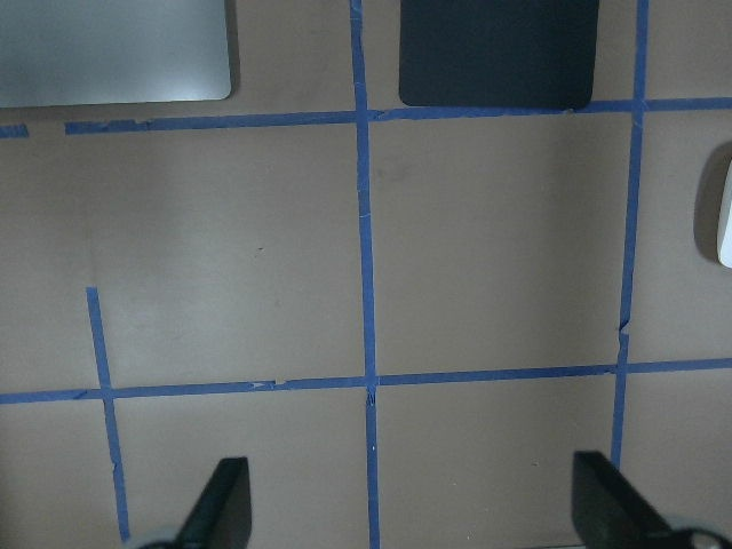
pixel (464, 334) depth value: 48.8 centimetres
range pixel (464, 334) to pixel (151, 357): 28.8 centimetres
pixel (153, 157) distance to camera: 44.7 centimetres
pixel (68, 315) distance from lens: 47.2 centimetres
pixel (151, 357) distance from viewpoint: 48.2 centimetres
distance camera to pixel (230, 227): 46.1 centimetres
measured depth of pixel (64, 413): 49.0 centimetres
pixel (182, 496) depth estimate: 51.2 centimetres
